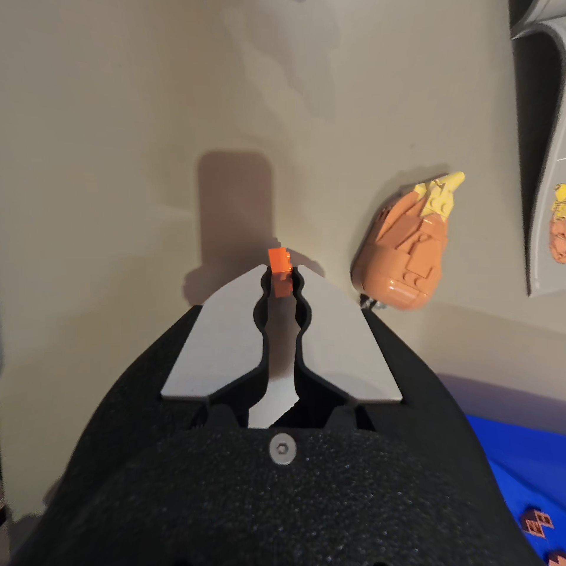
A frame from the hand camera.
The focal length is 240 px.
Please verify whether the lens is less than 10 inches from the model near (405, 251).
=> Yep
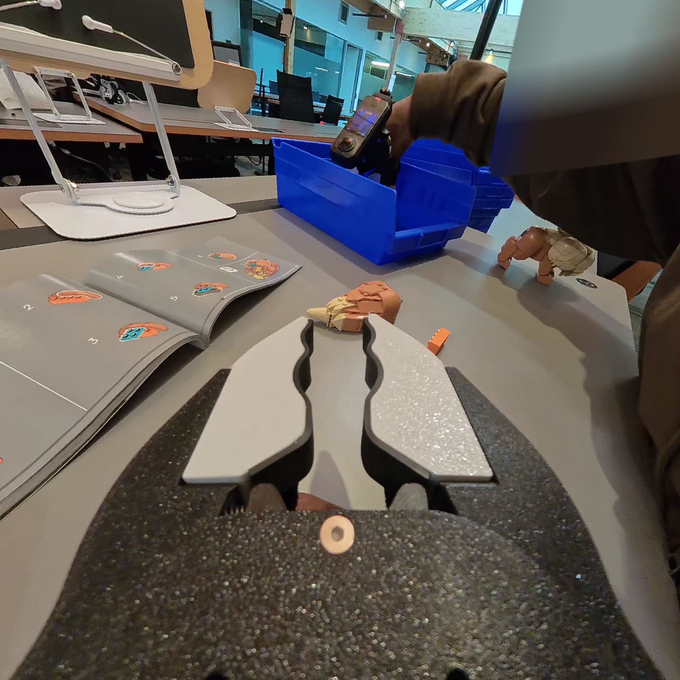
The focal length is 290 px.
Please verify whether the lens is less than 8 inches from the white tablet stand near (125, 210).
=> Nope
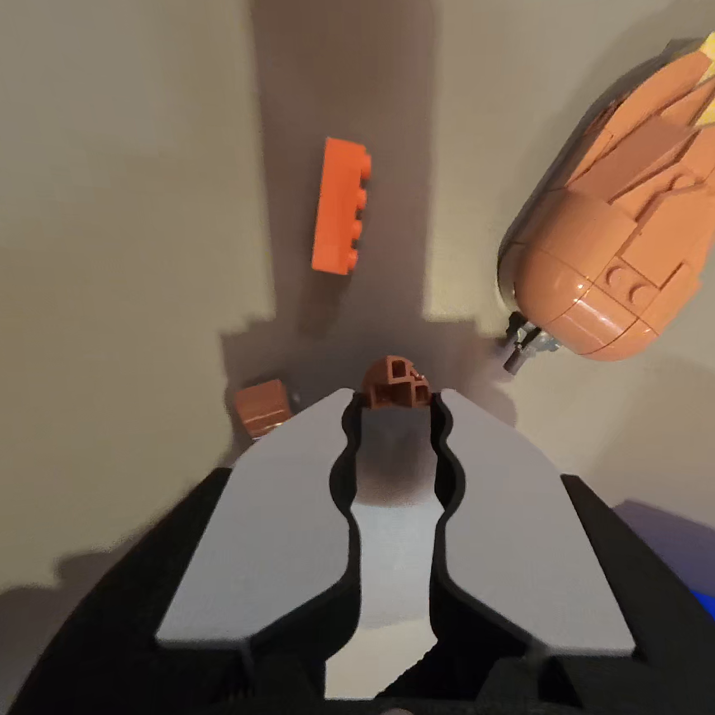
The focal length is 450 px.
Please verify whether the lens is less than 3 inches from the orange brick near (342, 206).
=> Nope
